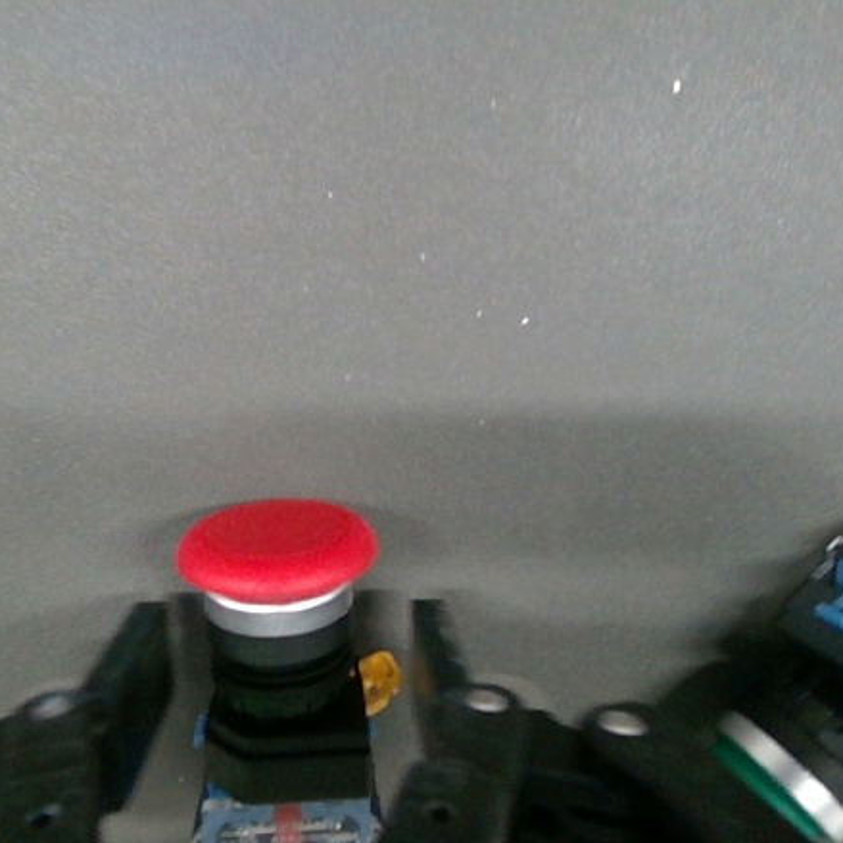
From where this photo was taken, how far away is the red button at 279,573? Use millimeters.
136
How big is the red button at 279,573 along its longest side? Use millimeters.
39
